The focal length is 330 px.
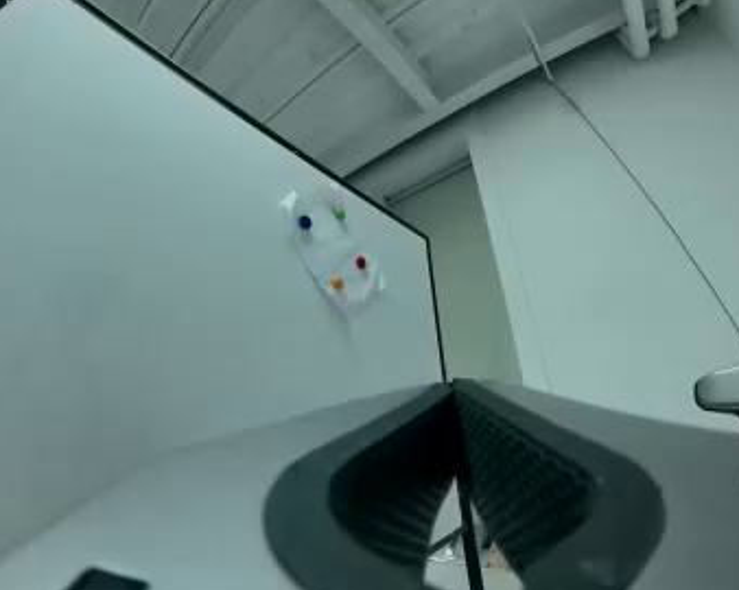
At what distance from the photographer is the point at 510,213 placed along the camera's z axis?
1476 millimetres

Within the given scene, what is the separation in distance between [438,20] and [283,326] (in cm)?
174.5

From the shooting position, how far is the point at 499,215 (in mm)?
1517

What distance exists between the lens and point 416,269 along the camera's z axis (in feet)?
3.464

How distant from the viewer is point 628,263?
3.430 feet

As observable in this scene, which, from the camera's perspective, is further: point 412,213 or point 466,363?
point 412,213

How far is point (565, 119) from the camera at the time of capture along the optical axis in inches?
52.56

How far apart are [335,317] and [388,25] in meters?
1.622

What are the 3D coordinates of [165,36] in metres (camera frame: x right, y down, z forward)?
(-1.248, -1.336, 1.426)

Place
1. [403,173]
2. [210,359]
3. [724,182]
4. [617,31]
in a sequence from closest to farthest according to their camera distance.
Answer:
[210,359]
[724,182]
[617,31]
[403,173]

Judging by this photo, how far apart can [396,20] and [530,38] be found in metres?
0.742

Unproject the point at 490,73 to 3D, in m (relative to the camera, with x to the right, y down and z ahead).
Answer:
(0.643, -1.244, 1.487)

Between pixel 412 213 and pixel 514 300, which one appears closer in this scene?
pixel 514 300

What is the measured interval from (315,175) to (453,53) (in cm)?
144.7

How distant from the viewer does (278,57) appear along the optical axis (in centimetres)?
161.3

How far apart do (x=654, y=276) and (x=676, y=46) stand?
1.314 m

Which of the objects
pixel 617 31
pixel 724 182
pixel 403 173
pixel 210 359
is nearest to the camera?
pixel 210 359

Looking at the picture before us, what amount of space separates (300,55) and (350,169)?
0.861 metres

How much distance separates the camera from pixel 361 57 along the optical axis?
1606 mm

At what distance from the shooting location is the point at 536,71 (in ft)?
4.956

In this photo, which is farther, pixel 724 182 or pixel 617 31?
pixel 617 31

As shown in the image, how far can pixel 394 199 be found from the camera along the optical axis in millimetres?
2387

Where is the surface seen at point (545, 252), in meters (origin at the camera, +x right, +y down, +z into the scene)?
(0.771, -0.167, 1.313)
